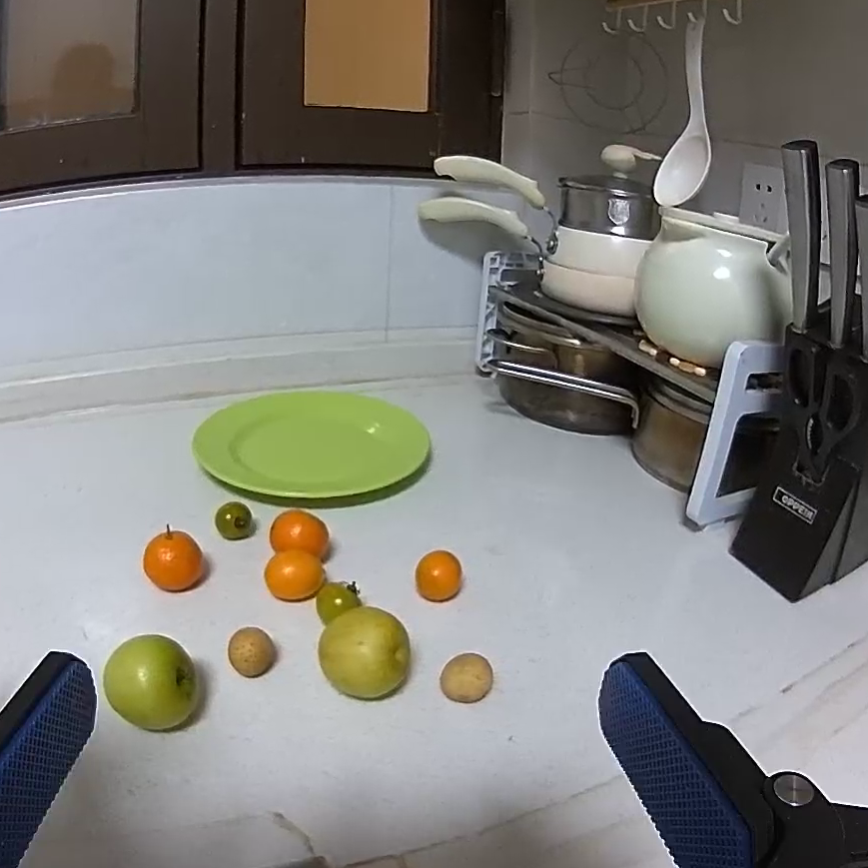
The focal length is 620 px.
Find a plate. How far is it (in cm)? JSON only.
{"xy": [311, 446], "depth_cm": 59.9}
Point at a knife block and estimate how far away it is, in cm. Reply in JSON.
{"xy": [828, 473], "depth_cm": 35.8}
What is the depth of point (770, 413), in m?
0.445
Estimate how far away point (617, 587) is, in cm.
41.7
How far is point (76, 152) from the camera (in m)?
0.613
